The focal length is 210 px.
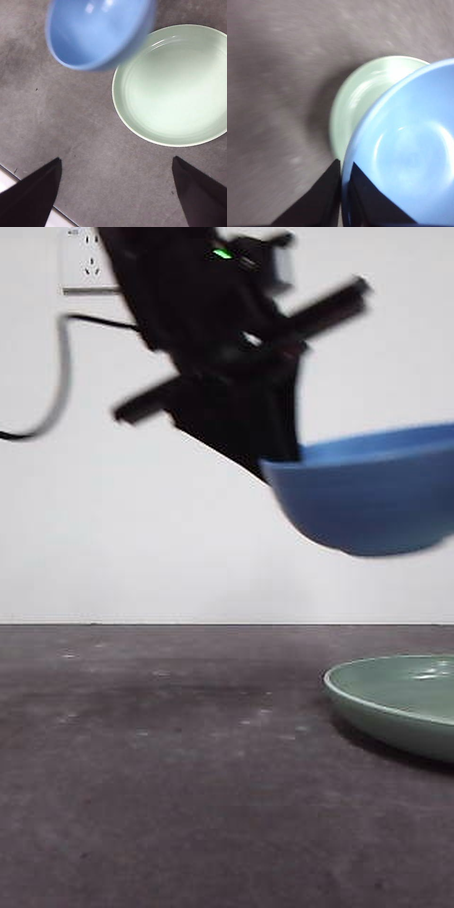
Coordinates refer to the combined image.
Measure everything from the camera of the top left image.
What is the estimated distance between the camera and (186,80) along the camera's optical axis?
1.093 feet

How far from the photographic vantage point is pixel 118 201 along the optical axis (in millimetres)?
305

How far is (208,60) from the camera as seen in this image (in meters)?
0.33

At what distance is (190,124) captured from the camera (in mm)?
307

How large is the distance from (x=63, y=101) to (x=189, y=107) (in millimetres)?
221

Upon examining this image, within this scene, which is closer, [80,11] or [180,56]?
[80,11]

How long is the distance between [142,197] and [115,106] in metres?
0.14

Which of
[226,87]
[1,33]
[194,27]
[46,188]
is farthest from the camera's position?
[1,33]

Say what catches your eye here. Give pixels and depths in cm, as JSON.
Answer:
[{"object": "plate", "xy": [184, 85], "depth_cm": 33.2}, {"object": "bowl", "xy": [96, 31], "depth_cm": 32.5}]

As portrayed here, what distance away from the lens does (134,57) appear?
0.36 m

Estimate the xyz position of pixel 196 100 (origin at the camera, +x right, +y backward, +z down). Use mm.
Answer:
(124, -317, -20)

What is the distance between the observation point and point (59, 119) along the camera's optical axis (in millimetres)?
385

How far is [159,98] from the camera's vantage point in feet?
1.11

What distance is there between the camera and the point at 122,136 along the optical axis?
338 mm

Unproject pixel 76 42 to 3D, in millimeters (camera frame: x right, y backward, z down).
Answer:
(-53, -312, -103)

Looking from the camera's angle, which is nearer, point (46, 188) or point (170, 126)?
point (46, 188)

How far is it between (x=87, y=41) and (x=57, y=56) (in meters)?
0.06

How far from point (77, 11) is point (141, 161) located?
24.3 cm
